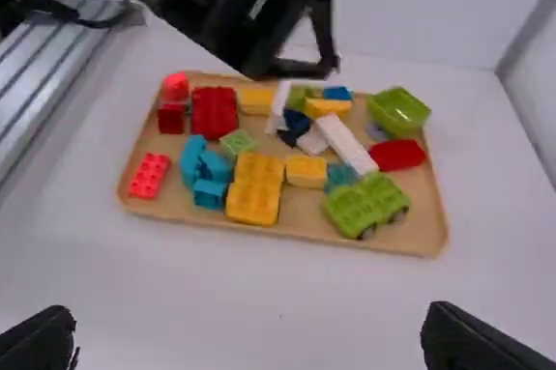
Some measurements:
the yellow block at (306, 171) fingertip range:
14.4 in
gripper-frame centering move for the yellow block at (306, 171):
right 2.6 in, down 4.3 in
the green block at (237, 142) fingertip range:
15.4 in
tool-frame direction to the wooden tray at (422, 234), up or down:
down
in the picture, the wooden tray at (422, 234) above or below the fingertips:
above
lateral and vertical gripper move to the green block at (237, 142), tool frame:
left 0.6 in, down 3.4 in
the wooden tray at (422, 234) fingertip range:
15.4 in
